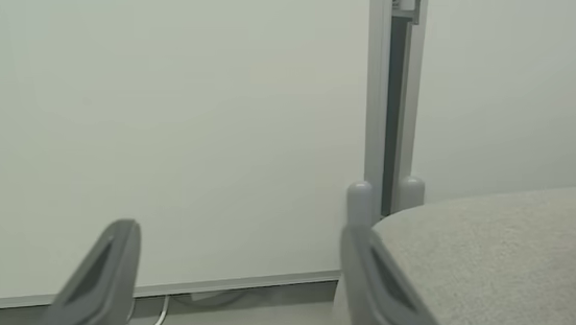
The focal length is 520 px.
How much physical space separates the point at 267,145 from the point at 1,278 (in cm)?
49.6

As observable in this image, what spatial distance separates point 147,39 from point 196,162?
18.7 cm

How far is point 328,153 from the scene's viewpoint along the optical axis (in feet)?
2.548

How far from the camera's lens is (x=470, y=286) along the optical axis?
0.366 metres

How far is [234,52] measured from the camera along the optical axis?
0.707 metres

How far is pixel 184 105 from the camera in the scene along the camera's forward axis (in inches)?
28.53

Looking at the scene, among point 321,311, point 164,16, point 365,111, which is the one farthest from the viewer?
point 321,311

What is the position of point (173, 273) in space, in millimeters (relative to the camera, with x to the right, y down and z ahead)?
(-192, 184, 828)

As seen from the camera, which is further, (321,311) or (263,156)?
(321,311)

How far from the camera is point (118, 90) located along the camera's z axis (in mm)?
708

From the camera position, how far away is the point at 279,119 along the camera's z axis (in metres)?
0.749

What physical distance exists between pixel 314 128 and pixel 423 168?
18.4 centimetres

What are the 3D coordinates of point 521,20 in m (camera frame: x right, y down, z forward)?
(0.310, -0.189, 0.730)

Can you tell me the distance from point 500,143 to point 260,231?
388 mm

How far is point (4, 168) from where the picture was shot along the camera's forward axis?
2.394ft

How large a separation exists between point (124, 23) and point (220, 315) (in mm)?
502

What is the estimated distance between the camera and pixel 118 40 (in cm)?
68.3

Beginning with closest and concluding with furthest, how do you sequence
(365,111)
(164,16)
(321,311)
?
(164,16) → (365,111) → (321,311)

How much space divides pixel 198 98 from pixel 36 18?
236 mm

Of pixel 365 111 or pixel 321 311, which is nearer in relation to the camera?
pixel 365 111

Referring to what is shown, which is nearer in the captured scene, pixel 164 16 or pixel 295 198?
pixel 164 16

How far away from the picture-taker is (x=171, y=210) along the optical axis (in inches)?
30.88

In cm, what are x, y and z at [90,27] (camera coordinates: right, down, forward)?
(-26.3, -17.8, 67.4)
